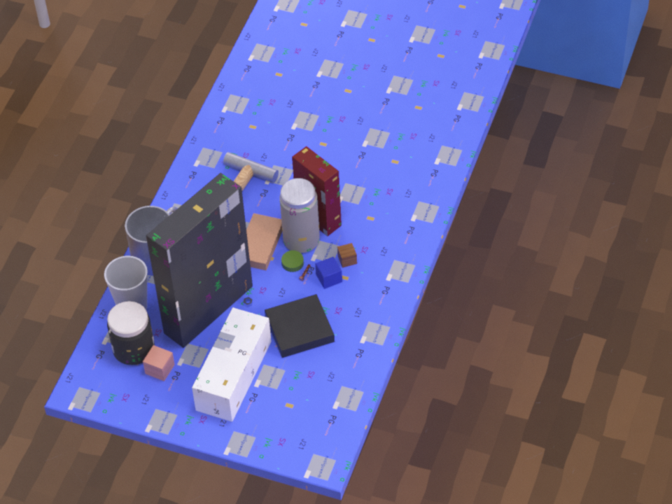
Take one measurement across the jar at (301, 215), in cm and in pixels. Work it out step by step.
True size ≈ 6.8 cm
Edges: (281, 217), (318, 214)
Size in pixels = sqrt((318 - 281)^2 + (217 - 214)^2) = 37 px
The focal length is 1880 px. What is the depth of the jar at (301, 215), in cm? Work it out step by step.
Depth = focal length * true size / size in pixels = 1880 * 6.8 / 37 = 345.5 cm
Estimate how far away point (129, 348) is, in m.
3.384
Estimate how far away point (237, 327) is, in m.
3.383
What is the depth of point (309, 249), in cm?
357.0
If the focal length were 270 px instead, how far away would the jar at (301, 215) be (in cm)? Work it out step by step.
Depth = focal length * true size / size in pixels = 270 * 6.8 / 37 = 49.6 cm
